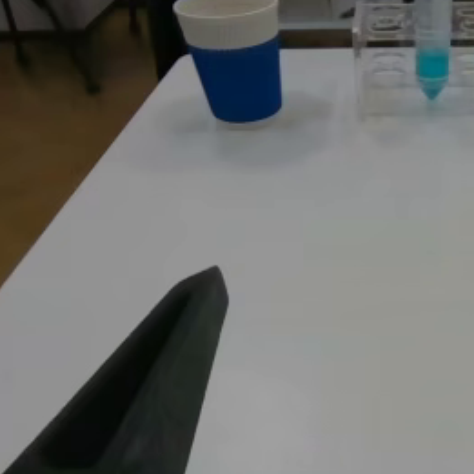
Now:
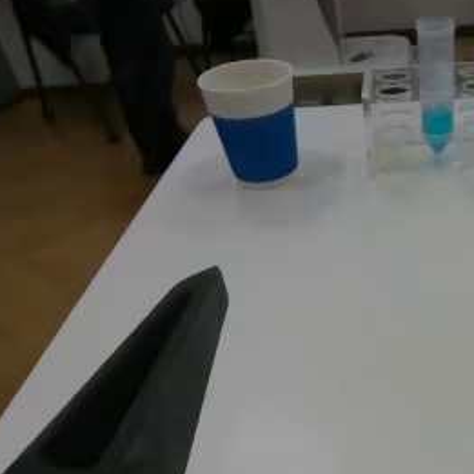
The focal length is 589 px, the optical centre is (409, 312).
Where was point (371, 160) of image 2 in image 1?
[360, 103]
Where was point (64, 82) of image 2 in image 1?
[39, 26]
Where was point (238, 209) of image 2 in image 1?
[216, 152]
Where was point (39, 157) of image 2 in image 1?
[12, 105]
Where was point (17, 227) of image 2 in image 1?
out of view
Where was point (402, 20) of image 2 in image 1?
out of view
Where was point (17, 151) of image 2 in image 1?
out of view
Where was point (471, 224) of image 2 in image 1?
[465, 172]
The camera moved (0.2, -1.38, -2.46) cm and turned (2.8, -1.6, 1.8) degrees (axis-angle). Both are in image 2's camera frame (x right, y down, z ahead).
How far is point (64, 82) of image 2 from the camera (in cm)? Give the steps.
Same point in image 1: (39, 26)
Lens distortion: too large to triangulate
Depth by eye ≈ 294.5 cm
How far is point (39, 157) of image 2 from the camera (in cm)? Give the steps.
Same point in image 1: (12, 105)
Lens distortion: too large to triangulate
Depth by eye ≈ 232.8 cm
